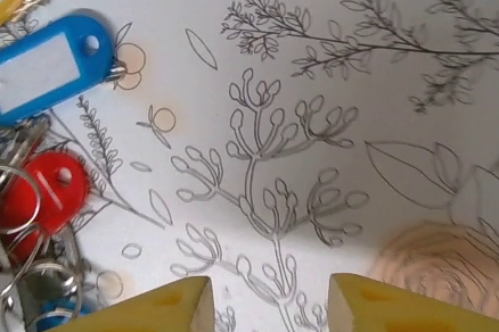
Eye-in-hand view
the red tag at (52, 190) left or right of hand: left
tool tip to the red tag at (52, 190) along axis: 4.2 centimeters
